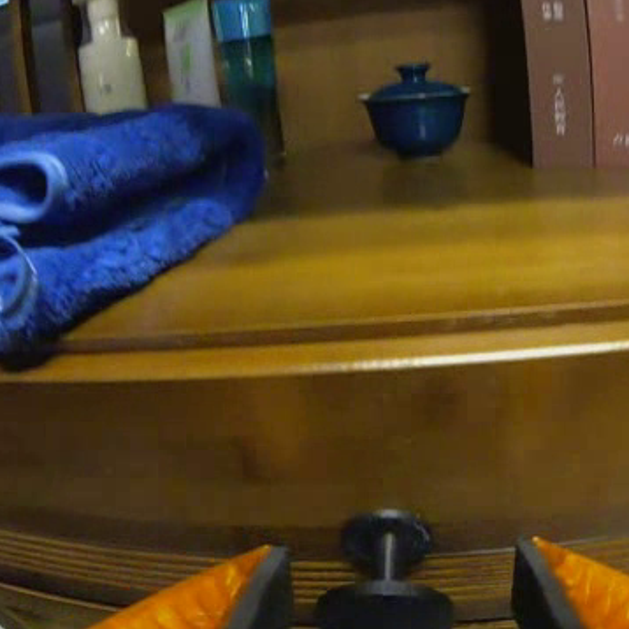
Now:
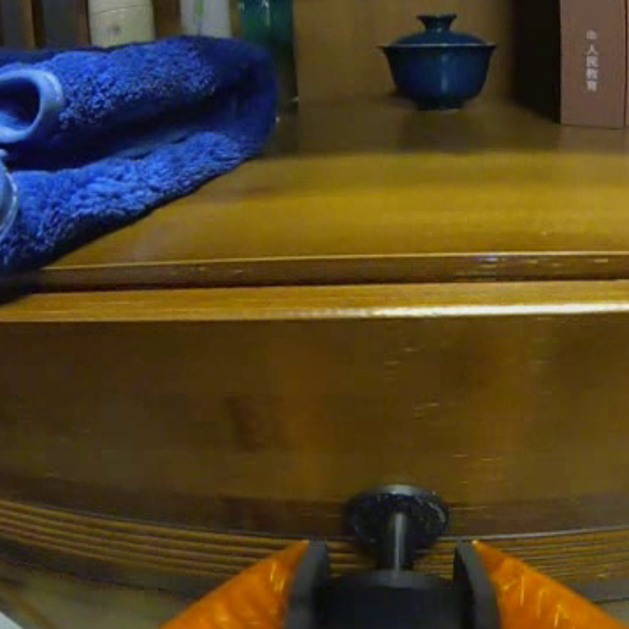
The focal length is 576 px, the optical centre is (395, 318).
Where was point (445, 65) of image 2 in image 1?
[422, 116]
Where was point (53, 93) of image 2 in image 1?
[59, 177]
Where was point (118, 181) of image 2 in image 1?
[123, 255]
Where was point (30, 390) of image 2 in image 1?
[59, 445]
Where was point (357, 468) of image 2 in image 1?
[351, 496]
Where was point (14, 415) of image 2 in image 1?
[45, 466]
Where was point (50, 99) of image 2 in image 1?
[56, 182]
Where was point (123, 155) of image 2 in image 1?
[126, 228]
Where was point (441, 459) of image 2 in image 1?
[428, 485]
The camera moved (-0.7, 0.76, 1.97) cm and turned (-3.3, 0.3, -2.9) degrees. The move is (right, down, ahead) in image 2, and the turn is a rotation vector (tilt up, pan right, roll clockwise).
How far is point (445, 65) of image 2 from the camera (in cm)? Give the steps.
In image 1: (422, 116)
Lens distortion: too large to triangulate
Depth by eye ≈ 29.7 cm
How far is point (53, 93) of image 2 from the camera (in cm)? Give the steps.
In image 1: (59, 177)
Lens distortion: too large to triangulate
Depth by eye ≈ 12.4 cm
